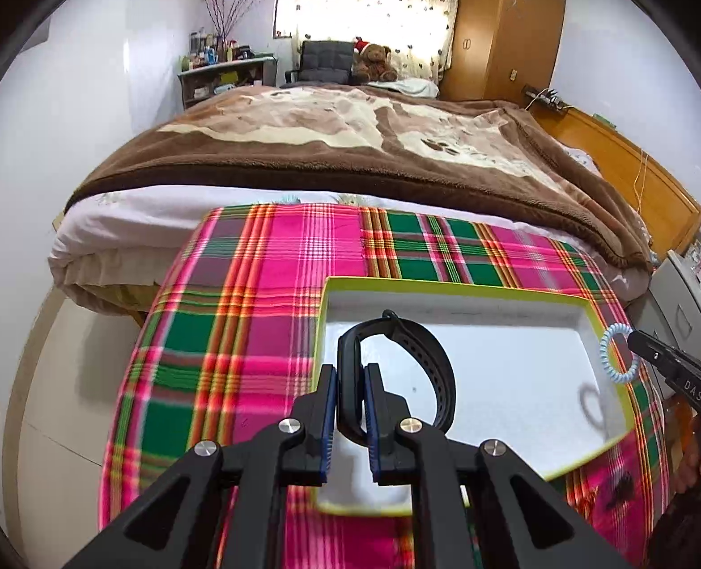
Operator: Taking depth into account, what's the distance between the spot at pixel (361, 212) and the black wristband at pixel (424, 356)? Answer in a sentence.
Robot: The actual distance between the spot at pixel (361, 212) and the black wristband at pixel (424, 356) is close to 0.215 meters.
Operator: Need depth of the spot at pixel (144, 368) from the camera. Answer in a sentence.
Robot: The distance between the lens and the spot at pixel (144, 368) is 0.155 meters.
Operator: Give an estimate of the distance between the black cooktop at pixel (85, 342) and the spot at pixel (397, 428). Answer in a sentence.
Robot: I don't see the black cooktop anywhere in the frame.
